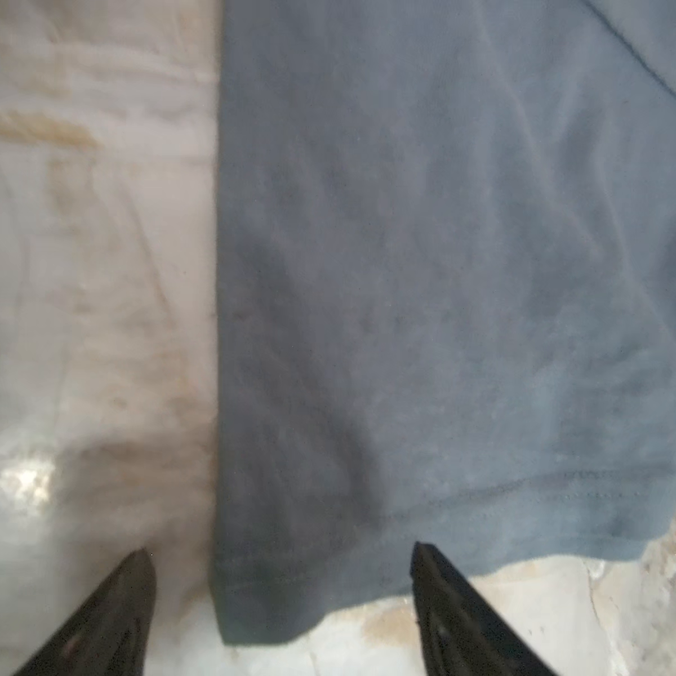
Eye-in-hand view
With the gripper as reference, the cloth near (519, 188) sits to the right.
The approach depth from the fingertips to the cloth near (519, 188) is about 2 in.
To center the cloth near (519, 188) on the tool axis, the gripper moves 3 in to the right and 3 in up.
